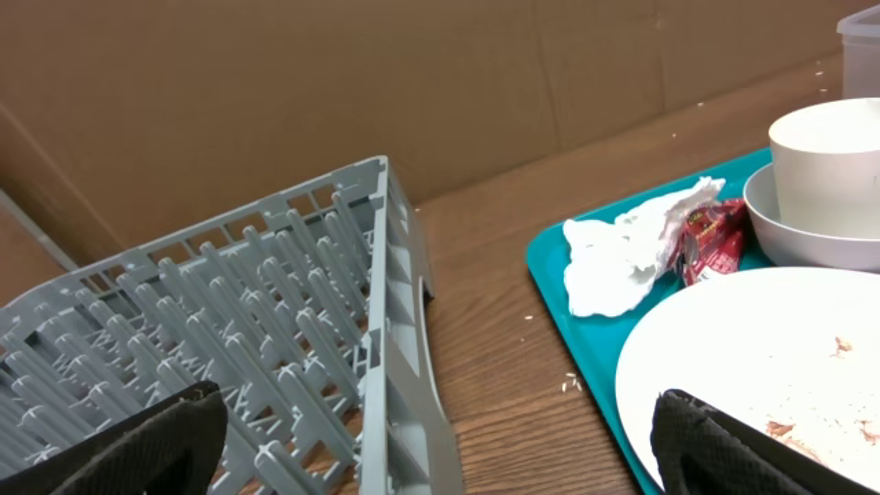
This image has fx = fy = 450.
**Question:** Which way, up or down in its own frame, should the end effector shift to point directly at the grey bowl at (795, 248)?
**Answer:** Down.

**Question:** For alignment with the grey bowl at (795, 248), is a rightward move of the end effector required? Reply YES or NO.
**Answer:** YES.

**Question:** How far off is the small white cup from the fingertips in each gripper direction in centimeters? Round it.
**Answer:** Right 24 cm, up 2 cm, forward 20 cm.

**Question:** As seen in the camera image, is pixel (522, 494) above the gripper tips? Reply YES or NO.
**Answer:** NO.

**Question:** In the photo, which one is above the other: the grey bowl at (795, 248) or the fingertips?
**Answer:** The grey bowl at (795, 248).

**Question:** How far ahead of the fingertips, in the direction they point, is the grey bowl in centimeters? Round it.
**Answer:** Around 18 cm.

